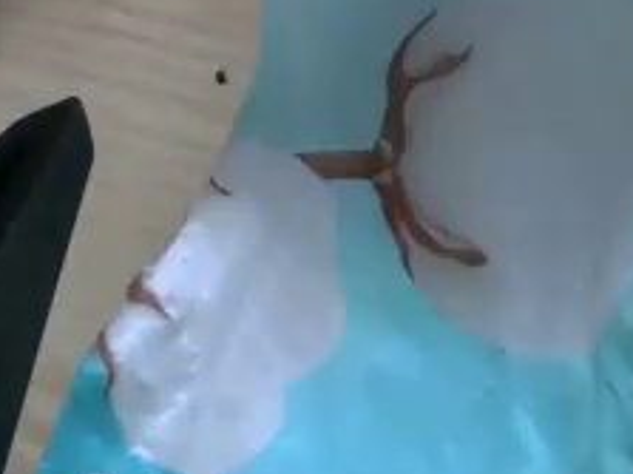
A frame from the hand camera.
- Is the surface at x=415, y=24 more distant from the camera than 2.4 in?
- yes
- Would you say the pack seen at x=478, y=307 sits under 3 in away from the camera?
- no
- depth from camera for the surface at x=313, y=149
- 4.7 in
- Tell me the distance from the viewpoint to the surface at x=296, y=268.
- 4.8 in
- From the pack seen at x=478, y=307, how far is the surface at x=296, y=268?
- 0.9 in
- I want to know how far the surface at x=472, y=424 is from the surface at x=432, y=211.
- 1.1 in
